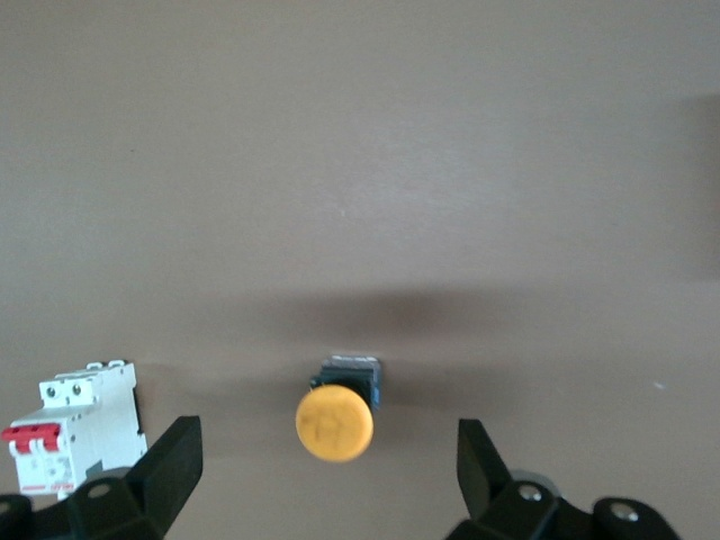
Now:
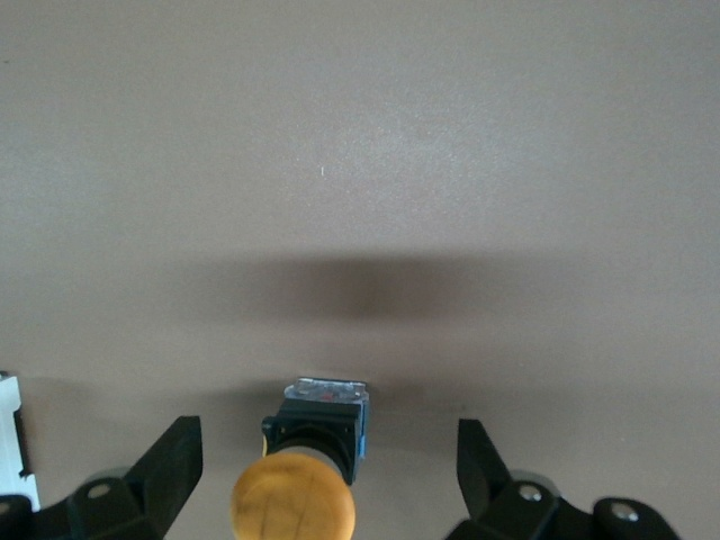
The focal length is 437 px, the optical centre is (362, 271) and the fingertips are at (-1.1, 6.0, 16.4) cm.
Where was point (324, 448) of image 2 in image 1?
[351, 388]
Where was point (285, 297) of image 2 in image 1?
[318, 319]
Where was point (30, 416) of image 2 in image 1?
[142, 391]
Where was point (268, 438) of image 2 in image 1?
[314, 389]
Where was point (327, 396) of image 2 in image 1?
[351, 365]
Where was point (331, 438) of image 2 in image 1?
[355, 385]
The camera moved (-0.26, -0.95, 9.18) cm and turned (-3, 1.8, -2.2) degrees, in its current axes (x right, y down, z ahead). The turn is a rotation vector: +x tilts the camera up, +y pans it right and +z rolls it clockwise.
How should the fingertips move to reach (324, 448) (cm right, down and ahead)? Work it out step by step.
Match in image 1: (351, 388)
Lens distortion: small
Without the rotation = (351, 388) rotated by (3, -1.8, 2.2) degrees = (333, 363)
Parallax in y = 363 - 448 = -85 px
Pixels from centre = 363 - 271 = 92 px
Depth = (focal length * move down - pixels from centre * move ahead) / parallax = (437 * (-0.95) - 92 * 9.18) / (-85) = (-415.15 - 844.56) / (-85) = -1259.71 / (-85) = 14.8 cm
Right of the camera = (x - centre x) * depth / focal length = (324 - 362) * 14.8 / 437 = -1.3 cm
Down from the camera = (y - centre y) * depth / focal length = (448 - 271) * 14.8 / 437 = 6.0 cm
From the fingertips = (right, down, depth) - fingertips = (-1.3, 6.0, 14.8) - (-1.1, 6.0, 16.4) = (-0.2, 0.0, -1.6) cm
Is that point where the fingertips would close? yes
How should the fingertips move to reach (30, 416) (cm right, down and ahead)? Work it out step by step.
Match in image 1: (142, 391)
Lens distortion: small
Without the rotation = (142, 391) rotated by (3, -1.8, 2.2) degrees = (123, 360)
Parallax in x = 123 - 30 = 93 px
Pixels from centre = 123 - 362 = -239 px
Depth = (focal length * move right - pixels from centre * move ahead) / parallax = (437 * (-0.26) - (-239) * 9.18) / 93 = (-113.62 - (-2194.02)) / 93 = 2080.4 / 93 = 22.4 cm
Right of the camera: about -17.2 cm
Down from the camera: about 7.5 cm
From the fingertips = (right, down, depth) - fingertips = (-17.2, 7.5, 22.4) - (-1.1, 6.0, 16.4) = (-16.1, 1.5, 6.0) cm
Is that point where the fingertips would close? no
